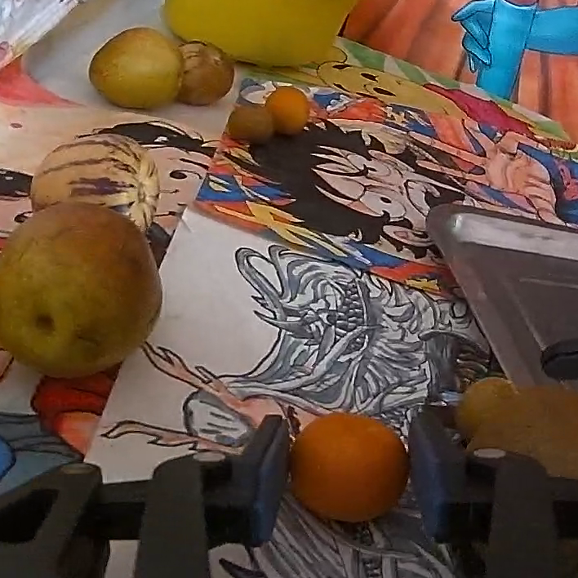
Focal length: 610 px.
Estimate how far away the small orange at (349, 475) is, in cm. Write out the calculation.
Real size ≈ 2.8 cm
Edges: (347, 523), (352, 413)
Apparent size = sqrt((352 - 347)^2 + (523 - 413)^2) = 110 px
Depth = focal length * real size / apparent size = 610 * 2.8 / 110 = 15.5 cm
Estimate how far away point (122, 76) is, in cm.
34.0
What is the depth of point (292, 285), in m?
0.242
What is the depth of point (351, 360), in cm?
21.8
